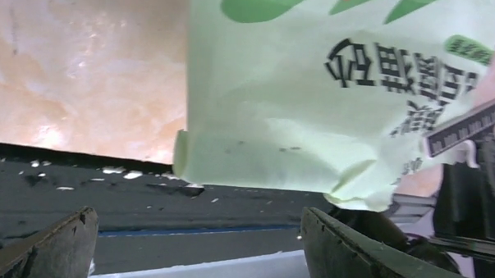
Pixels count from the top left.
gap between jaw tips and the bag at column 341, row 52? Roughly 10.5 cm.
